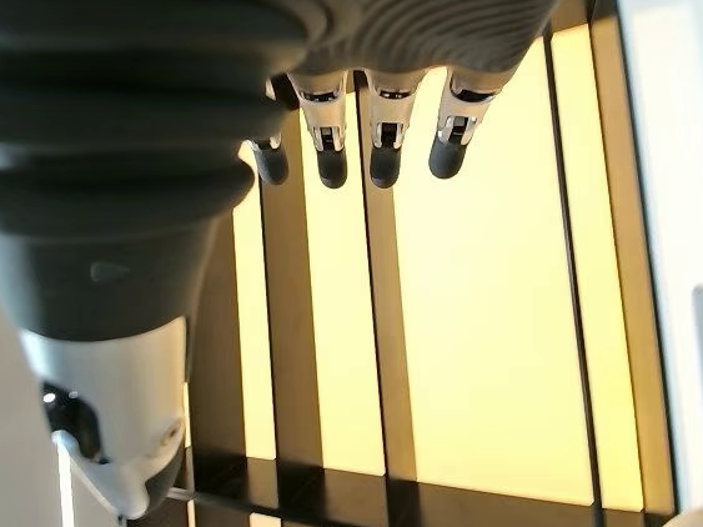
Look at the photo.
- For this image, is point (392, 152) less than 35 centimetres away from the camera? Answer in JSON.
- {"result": true}
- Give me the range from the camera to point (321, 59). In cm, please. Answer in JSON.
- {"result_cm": 8.8}
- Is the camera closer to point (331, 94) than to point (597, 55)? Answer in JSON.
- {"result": true}
